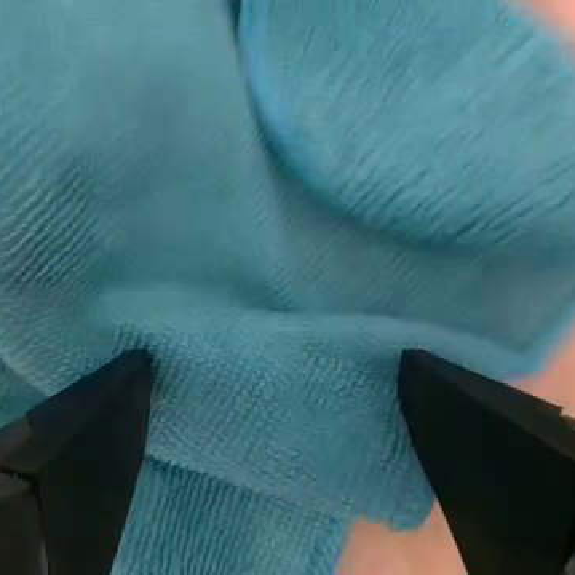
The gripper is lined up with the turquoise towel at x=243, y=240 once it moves 1 centimeter left and 3 centimeters up.
